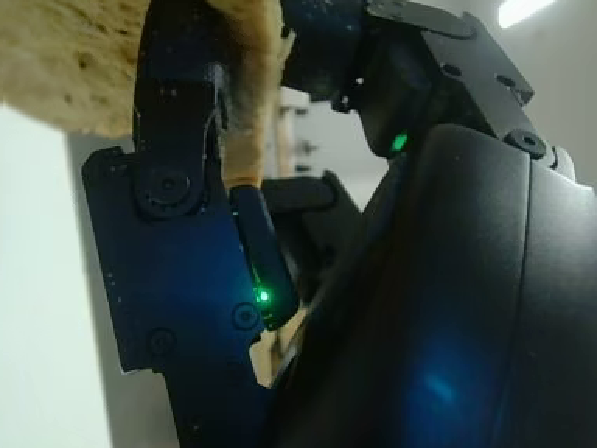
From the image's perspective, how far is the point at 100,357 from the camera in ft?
2.040

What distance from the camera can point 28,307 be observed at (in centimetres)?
48.6

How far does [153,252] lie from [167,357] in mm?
16

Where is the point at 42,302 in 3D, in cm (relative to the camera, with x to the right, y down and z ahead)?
(-28.3, 8.7, 51.0)

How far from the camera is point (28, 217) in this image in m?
0.494

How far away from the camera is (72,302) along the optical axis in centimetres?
56.7

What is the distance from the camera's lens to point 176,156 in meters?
0.075

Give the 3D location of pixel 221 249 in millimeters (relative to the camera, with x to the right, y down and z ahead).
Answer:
(-12, 4, 73)

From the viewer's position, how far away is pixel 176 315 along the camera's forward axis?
2.75 inches

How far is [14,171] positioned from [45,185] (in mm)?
53

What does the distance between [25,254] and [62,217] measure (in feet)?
0.268

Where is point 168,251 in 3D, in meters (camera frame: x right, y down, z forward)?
(-0.020, 0.004, 0.071)

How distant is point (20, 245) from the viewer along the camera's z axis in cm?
48.0

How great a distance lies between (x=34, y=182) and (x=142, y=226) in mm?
515

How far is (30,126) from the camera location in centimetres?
50.7

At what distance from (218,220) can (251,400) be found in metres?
0.028

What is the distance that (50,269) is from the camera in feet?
1.729
